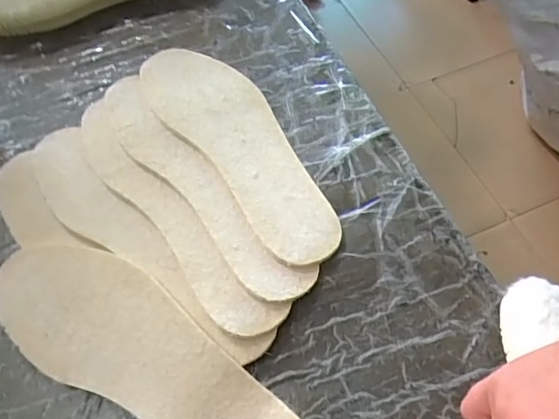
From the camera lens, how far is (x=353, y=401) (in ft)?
1.114

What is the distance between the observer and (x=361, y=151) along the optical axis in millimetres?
439

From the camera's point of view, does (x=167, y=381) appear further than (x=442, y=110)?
No

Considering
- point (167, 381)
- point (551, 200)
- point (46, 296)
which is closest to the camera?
point (167, 381)

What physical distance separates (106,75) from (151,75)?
58 mm

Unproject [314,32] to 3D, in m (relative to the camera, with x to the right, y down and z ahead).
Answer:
(0.036, -0.182, 0.517)

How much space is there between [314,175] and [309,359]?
0.509 ft

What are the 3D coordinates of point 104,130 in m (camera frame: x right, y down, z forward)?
(-0.158, -0.071, 0.452)

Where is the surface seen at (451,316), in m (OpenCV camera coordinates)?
(0.124, 0.077, 0.361)

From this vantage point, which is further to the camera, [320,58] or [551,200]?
[551,200]

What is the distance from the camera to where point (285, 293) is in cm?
36.6

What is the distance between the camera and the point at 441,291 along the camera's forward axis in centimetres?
37.1

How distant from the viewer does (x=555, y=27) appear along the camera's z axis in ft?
3.586

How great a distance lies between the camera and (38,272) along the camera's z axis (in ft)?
1.276

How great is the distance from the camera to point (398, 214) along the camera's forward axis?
1.324ft

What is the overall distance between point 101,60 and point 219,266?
0.282m

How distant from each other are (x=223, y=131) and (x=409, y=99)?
3.686 ft

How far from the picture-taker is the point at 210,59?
506 millimetres

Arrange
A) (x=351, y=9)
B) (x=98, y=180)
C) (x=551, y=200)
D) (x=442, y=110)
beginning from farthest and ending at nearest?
1. (x=351, y=9)
2. (x=442, y=110)
3. (x=551, y=200)
4. (x=98, y=180)

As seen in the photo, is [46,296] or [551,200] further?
[551,200]

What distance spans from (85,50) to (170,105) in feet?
0.478

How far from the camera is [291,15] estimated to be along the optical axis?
527 millimetres

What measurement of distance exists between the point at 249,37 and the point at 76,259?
28.4 centimetres
